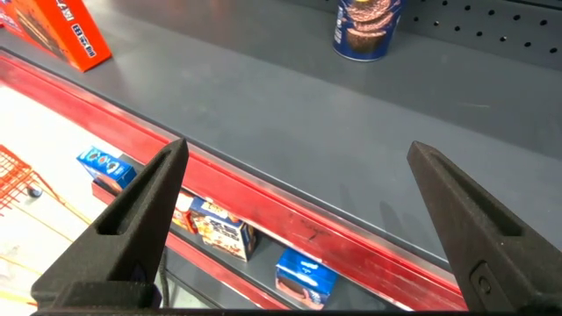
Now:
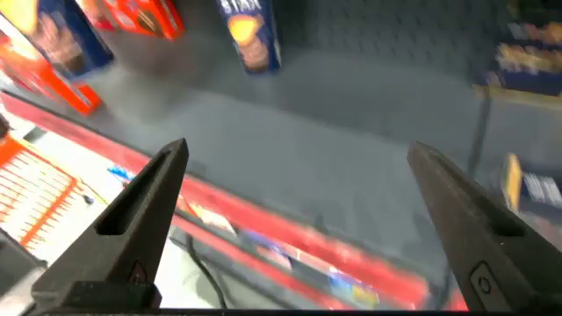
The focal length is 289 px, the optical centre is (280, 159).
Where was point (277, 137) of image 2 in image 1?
[389, 140]
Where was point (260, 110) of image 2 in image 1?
[353, 102]
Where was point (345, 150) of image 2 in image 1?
[497, 167]
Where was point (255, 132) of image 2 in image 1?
[355, 129]
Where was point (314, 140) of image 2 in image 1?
[446, 149]
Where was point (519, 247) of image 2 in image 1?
on the gripper
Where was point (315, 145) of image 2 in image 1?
[450, 156]
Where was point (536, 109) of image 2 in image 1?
out of view
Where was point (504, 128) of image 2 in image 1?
out of view
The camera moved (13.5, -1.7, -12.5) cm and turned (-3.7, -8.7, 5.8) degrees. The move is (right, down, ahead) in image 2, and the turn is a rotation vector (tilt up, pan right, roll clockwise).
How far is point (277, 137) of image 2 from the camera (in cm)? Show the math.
Match in image 1: (389, 140)
Lens distortion: small
Without the rotation = (389, 140) rotated by (3.7, 8.7, -5.8) degrees = (440, 105)
Shift in x = 440 - 277 = 163 px
Pixels from centre = 440 - 280 = 160 px
Depth = (focal length * move right - pixels from centre * move ahead) / shift = (289 * 13.5 - 160 * (-12.5)) / 163 = (3901.5 - (-2000)) / 163 = 5901.5 / 163 = 36.2 cm
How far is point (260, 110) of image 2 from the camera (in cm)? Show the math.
Match in image 1: (353, 102)
Lens distortion: small
Without the rotation = (353, 102) rotated by (3.7, 8.7, -5.8) degrees = (396, 69)
Shift in x = 396 - 260 = 136 px
Pixels from centre = 396 - 280 = 116 px
Depth = (focal length * move right - pixels from centre * move ahead) / shift = (289 * 13.5 - 116 * (-12.5)) / 136 = (3901.5 - (-1450)) / 136 = 5351.5 / 136 = 39.3 cm
